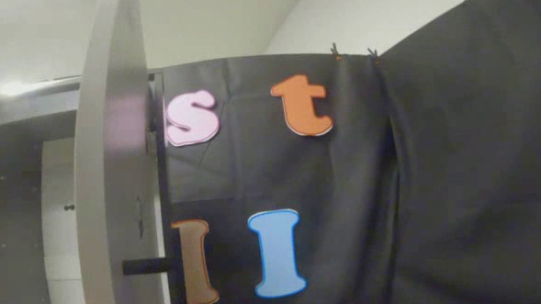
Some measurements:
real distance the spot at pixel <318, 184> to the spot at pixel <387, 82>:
462 mm
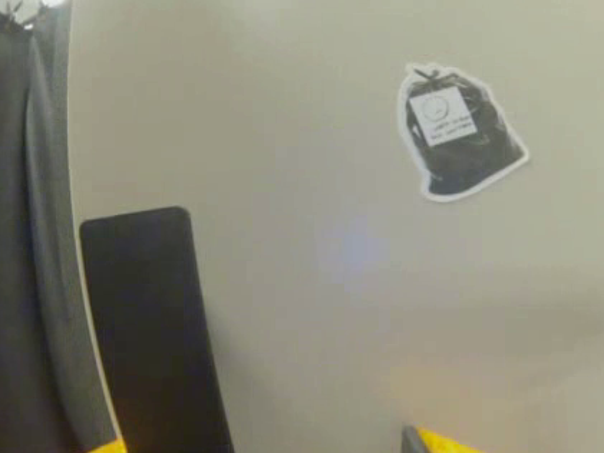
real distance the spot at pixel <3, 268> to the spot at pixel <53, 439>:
358 mm
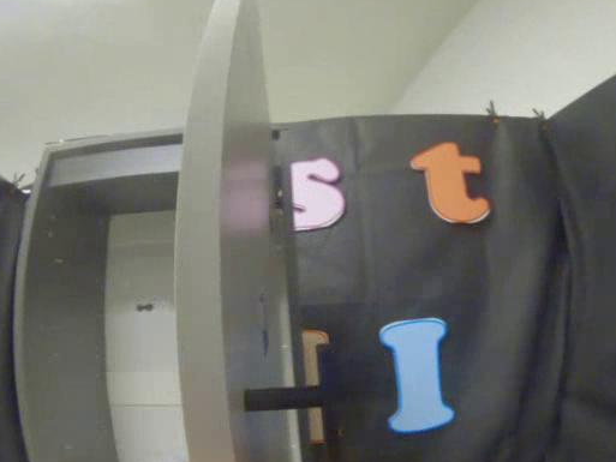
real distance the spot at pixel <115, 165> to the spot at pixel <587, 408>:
1078 mm
